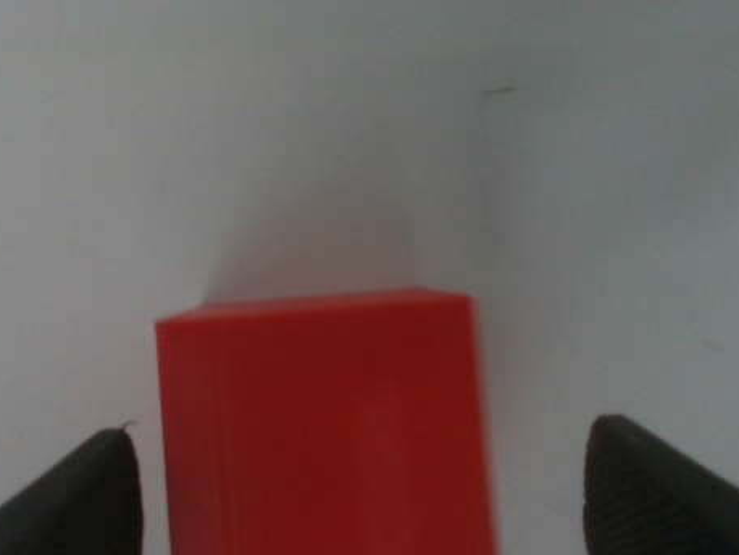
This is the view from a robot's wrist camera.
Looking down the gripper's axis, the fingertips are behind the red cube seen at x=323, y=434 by 15 mm.
